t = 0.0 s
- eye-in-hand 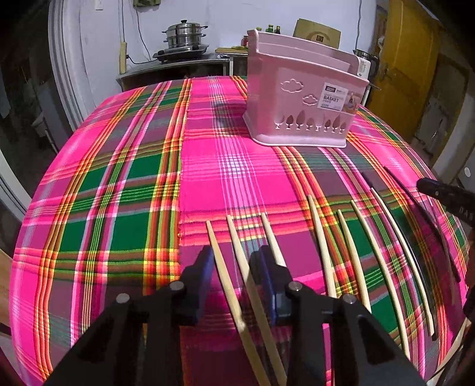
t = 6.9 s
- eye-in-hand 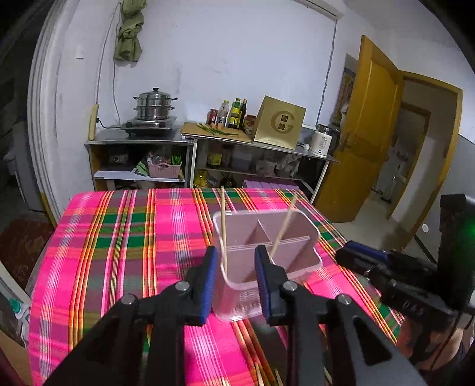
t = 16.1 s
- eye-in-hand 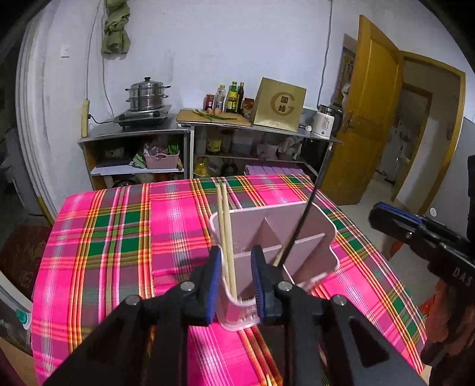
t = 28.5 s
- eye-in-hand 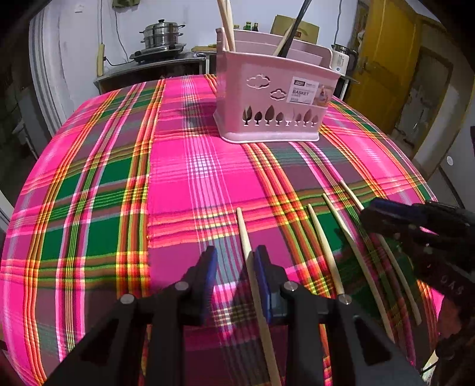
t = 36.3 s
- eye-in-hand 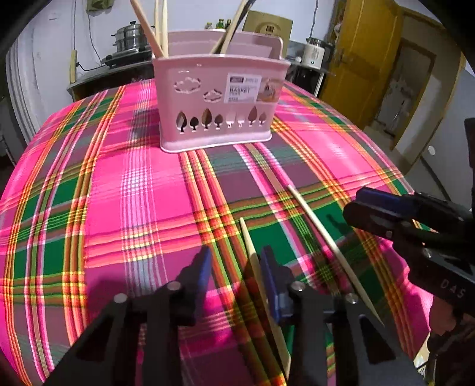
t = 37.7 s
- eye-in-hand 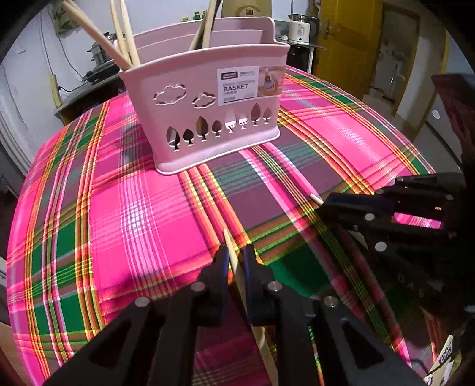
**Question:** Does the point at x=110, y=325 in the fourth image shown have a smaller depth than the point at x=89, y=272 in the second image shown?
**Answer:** Yes

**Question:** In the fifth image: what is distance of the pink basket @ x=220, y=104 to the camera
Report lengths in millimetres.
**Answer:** ~173 millimeters

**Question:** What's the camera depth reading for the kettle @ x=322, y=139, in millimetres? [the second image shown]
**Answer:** ~1175 millimeters

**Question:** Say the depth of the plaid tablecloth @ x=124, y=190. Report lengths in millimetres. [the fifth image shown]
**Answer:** ~155 millimeters

